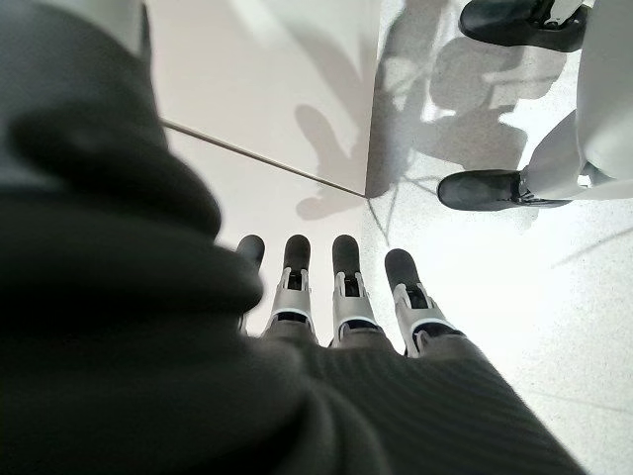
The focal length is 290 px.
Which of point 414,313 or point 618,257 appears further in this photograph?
point 618,257

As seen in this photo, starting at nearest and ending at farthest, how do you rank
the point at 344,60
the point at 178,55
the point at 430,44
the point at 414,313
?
the point at 414,313 < the point at 178,55 < the point at 344,60 < the point at 430,44

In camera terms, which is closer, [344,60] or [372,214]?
[344,60]

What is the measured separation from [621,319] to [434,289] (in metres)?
0.25

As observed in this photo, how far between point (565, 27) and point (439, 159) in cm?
23.2

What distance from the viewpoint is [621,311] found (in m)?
0.42

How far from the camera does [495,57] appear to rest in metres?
0.47

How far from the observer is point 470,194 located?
46.3 cm

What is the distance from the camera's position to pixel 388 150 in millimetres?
545

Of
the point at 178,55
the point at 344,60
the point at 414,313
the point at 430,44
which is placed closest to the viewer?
the point at 414,313

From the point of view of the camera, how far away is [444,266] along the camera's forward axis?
1.706ft

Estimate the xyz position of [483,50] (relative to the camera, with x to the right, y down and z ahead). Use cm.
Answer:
(31.1, -30.8, 47.9)

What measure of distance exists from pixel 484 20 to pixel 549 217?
321mm

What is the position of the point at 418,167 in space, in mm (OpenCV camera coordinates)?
(226, -129, 528)

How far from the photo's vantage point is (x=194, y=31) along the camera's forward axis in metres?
0.16

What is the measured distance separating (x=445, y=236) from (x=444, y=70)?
282 millimetres

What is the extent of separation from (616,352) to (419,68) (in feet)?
1.78

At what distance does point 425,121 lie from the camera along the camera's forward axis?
51.9cm

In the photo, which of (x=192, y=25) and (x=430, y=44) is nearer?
(x=192, y=25)

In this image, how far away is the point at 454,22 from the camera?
49.3 cm

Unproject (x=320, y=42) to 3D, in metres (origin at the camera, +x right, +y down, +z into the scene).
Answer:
(0.029, -0.201, 0.299)

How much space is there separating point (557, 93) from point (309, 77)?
1.396ft

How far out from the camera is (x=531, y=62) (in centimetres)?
45.4
